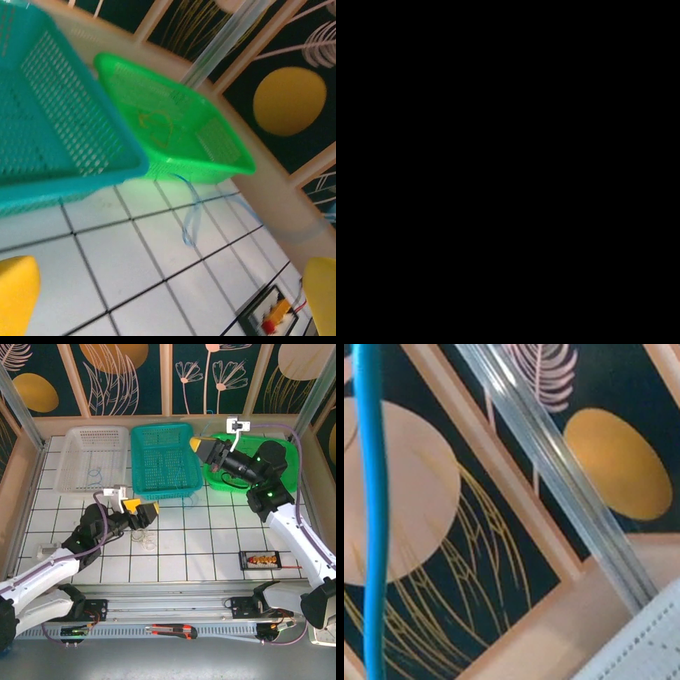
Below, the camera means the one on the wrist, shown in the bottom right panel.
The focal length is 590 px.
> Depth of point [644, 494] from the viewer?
approximately 83.6 centimetres
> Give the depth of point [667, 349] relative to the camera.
approximately 65.6 centimetres
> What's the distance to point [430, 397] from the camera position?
approximately 82.6 centimetres
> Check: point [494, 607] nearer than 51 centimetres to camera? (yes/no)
no
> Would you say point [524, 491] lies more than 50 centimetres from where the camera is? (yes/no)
yes
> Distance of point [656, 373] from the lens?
approximately 68.6 centimetres
